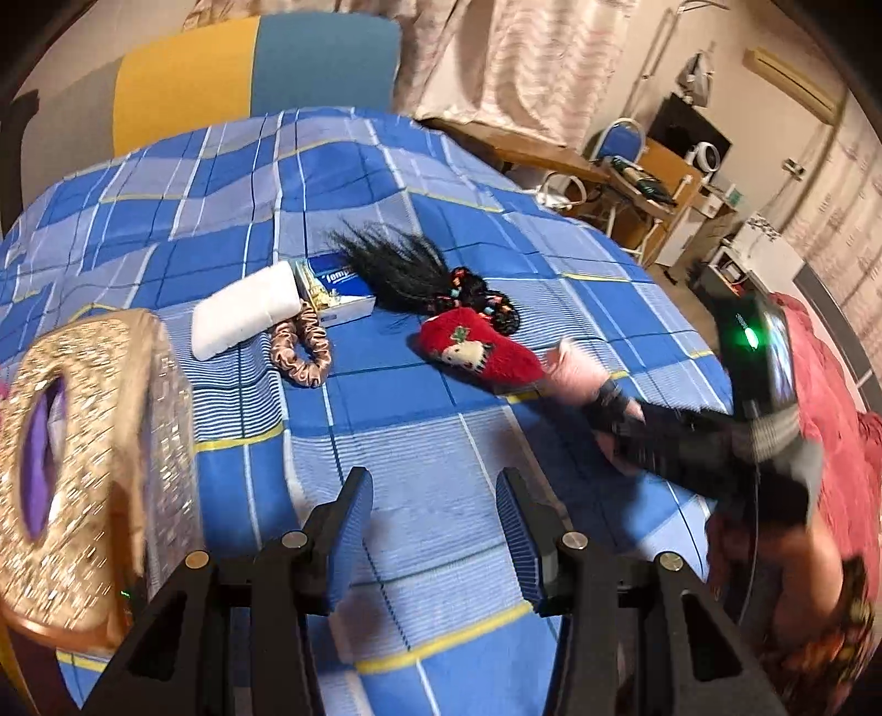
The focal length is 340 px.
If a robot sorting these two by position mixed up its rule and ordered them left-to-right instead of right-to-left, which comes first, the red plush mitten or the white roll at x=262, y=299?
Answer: the white roll
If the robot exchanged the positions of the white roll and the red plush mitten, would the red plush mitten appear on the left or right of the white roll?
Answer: left
